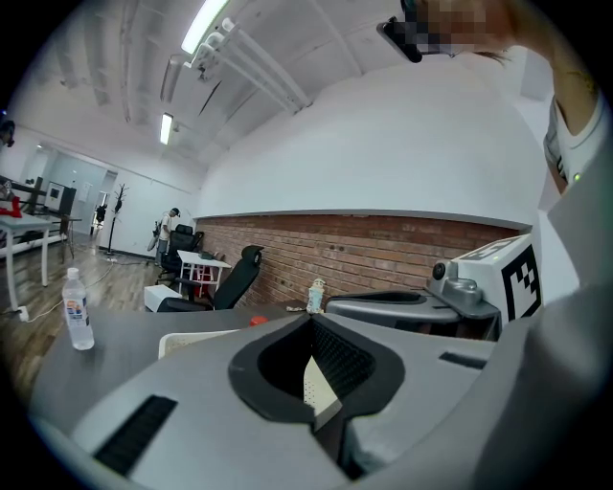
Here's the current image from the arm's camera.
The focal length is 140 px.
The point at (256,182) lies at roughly 61.9 in from the camera.
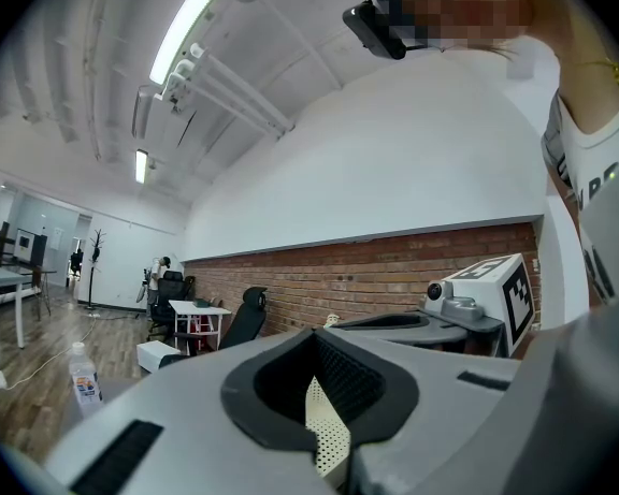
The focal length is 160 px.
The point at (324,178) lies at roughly 45.7 in from the camera.
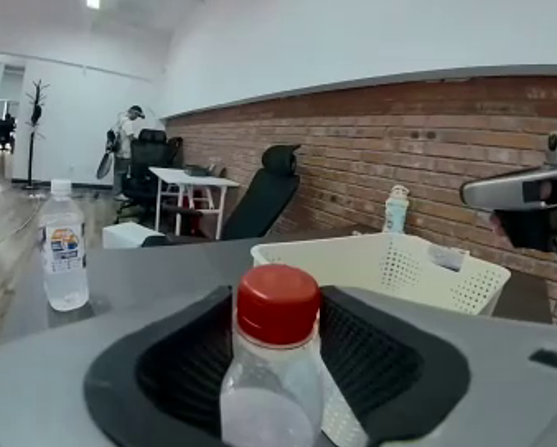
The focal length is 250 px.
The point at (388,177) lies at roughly 42.2 in from the camera.
